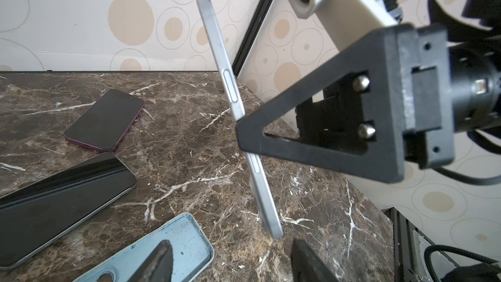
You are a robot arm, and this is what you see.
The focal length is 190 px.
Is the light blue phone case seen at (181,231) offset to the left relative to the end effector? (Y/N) Y
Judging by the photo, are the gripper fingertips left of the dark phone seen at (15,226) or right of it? Right
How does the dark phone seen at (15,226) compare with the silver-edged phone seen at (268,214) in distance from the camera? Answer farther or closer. Farther
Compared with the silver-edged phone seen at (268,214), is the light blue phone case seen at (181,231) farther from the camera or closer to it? Farther
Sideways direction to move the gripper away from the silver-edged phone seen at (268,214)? Left
